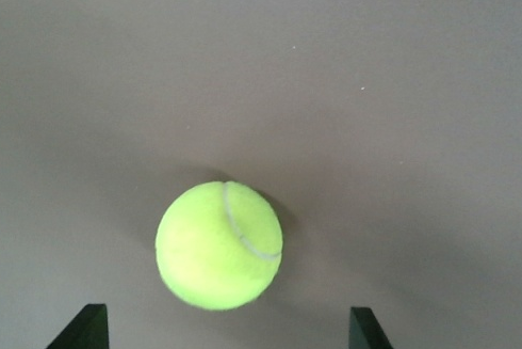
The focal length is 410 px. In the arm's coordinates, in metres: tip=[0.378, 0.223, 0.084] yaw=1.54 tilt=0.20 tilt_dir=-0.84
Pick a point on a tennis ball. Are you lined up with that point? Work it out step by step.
Tennis ball: pixel (219, 236)
Spot straight below the gripper: (242, 284)
Offset right in the picture ≈ -0.010 m
Offset up in the picture ≈ 0.022 m
Picture right, in the arm's axes = (cos(yaw), sin(yaw)) = (cos(1.54), sin(1.54)) = (0.031, 1.000)
Picture up, in the arm's axes = (-sin(yaw), cos(yaw)) = (-1.000, 0.031)
Move = offset right · picture right + offset up · picture up = -0.010 · (0.031, 1.000) + 0.022 · (-1.000, 0.031) = (-0.022, -0.009) m
Goal = tip + move = (0.378, 0.223) + (-0.022, -0.009) = (0.356, 0.214) m
Length of the move = √((-0.022)² + (-0.009)²) = 0.024 m
Lined up (within 0.02 m)? 0.024 ≥ 0.02, so no
